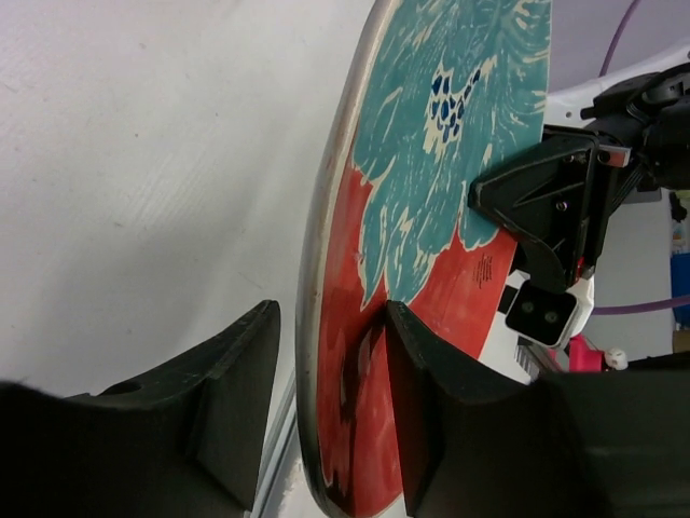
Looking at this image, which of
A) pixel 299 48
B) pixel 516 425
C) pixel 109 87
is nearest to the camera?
pixel 516 425

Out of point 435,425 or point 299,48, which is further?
point 299,48

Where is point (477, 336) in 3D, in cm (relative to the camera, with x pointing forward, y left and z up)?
(24.0, -7.4, -4.1)

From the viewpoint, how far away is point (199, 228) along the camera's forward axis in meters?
0.355

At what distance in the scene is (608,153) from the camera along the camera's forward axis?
22.9 cm

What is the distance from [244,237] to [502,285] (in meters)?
0.233

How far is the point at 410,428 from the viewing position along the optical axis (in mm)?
100

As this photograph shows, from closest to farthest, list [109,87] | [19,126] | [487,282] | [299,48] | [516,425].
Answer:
[516,425]
[487,282]
[19,126]
[109,87]
[299,48]

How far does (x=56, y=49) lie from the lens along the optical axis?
0.282 metres

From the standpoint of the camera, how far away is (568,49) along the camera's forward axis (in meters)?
0.724

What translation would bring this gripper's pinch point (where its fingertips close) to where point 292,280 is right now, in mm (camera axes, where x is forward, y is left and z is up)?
(280, 50, 1)

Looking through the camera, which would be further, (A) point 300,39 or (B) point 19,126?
(A) point 300,39

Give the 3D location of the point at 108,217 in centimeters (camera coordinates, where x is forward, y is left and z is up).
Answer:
(30.0, 17.2, 3.4)

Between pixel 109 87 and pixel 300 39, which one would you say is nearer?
pixel 109 87

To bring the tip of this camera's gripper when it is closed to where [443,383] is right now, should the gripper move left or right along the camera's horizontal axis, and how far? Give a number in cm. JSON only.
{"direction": "right", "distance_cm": 2.3}

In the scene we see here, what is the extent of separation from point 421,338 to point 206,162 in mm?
311

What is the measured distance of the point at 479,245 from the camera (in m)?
0.225

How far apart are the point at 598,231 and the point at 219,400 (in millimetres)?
255

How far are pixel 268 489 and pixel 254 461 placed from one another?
318 mm

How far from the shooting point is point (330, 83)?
49.0 cm

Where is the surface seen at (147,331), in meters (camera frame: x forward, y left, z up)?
(0.317, 0.152, -0.051)

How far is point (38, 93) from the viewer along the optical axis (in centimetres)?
27.2

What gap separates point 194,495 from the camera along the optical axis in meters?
0.074

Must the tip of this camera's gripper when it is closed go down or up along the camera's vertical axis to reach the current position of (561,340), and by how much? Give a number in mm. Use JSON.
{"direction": "down", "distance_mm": 38}

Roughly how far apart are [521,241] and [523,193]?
0.037 meters

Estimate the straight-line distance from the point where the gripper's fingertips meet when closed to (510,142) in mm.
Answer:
136

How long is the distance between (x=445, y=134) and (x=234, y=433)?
127mm
